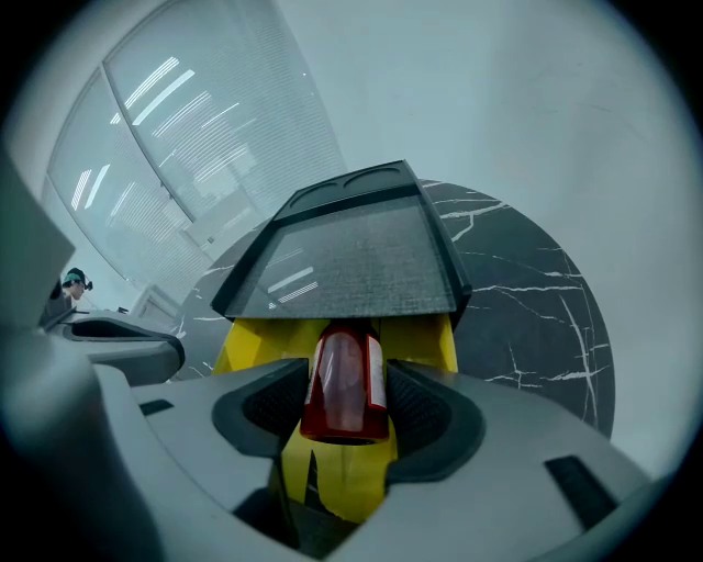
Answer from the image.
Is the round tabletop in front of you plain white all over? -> No, it's black with white veins.
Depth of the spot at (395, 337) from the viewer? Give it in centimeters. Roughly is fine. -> In this image, the depth of the spot at (395, 337) is roughly 14 cm.
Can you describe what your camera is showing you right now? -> My gripper's jaws are around a dark red, bottle-like object, with something yellow and a dark grey tray-like object just beyond it. Behind them is a round black tabletop with white marble-like veins, next to a pale floor and large glass panels. At the left edge, a person with something on their head is partly visible.
